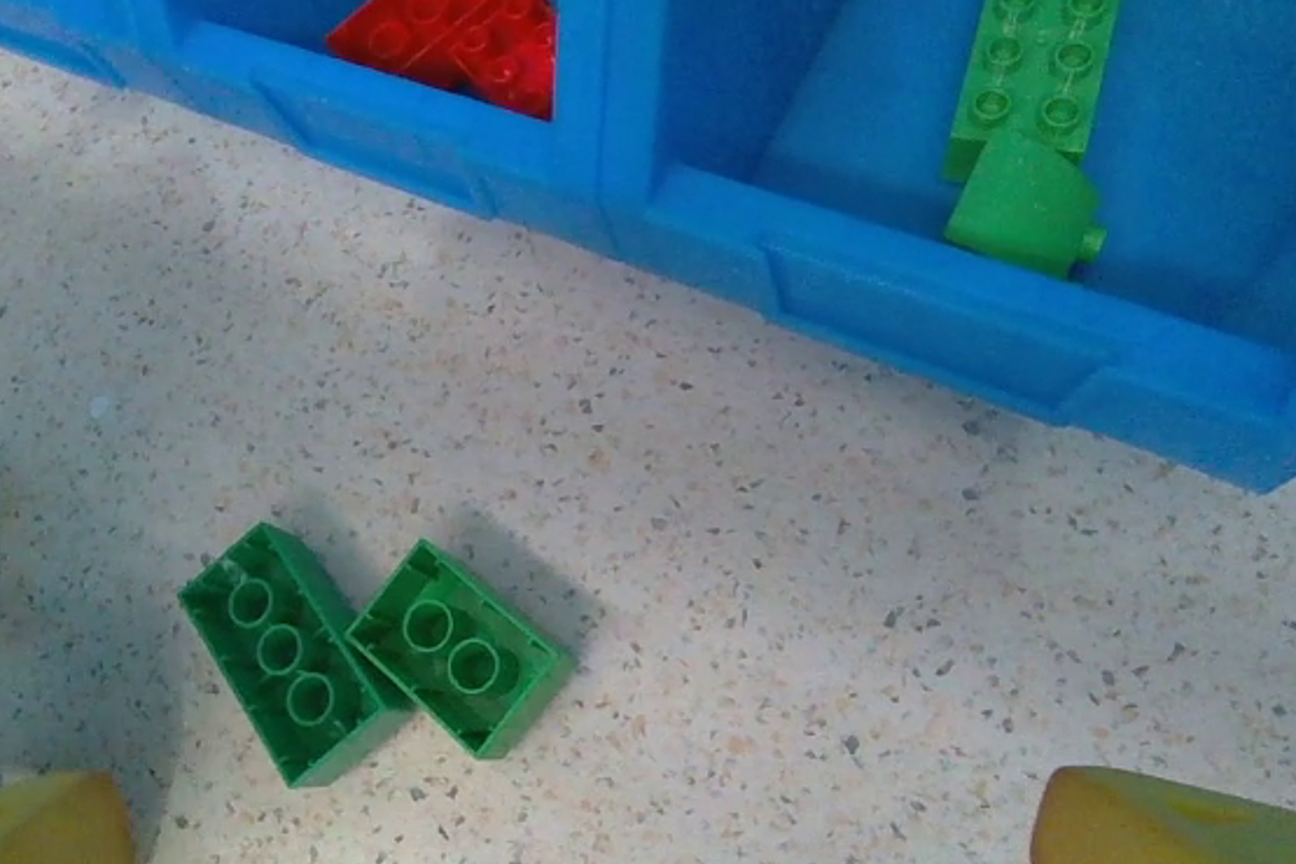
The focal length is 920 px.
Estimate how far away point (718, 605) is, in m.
0.23
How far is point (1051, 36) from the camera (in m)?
0.23
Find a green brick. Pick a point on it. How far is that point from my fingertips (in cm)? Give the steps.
Where the fingertips would meet: at (577, 818), depth ~ 9.3 cm
Green brick: at (1051, 8), depth ~ 23.0 cm
Ahead = object depth - fingertip depth = 23.0 - 9.3 = 13.7 cm
Right of the fingertips ~ 12.3 cm
Down from the fingertips ~ -15.4 cm
Distance = sqrt(ahead**2 + right**2 + down**2) = sqrt(13.7**2 + 12.3**2 + (-15.4)**2) = 24.0 cm
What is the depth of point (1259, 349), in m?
0.17
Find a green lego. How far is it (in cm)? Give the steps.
Pixel: (463, 655)
Opposite edges: (384, 591), (535, 716)
Size in pixels = sqrt((535 - 384)**2 + (716 - 591)**2) = 196 px
True size ~ 5.0 cm
Distance from the camera = focal length * true size / size in pixels = 920 * 5.0 / 196 = 23.5 cm
